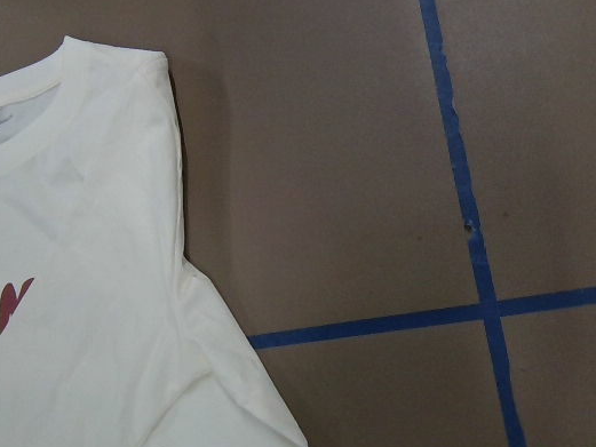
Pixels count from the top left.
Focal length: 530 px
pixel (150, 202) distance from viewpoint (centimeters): 39.2
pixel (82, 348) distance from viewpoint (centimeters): 40.1
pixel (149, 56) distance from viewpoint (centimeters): 41.3
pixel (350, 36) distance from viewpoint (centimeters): 37.6
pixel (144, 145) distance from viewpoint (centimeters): 40.3
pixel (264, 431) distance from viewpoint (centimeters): 35.7
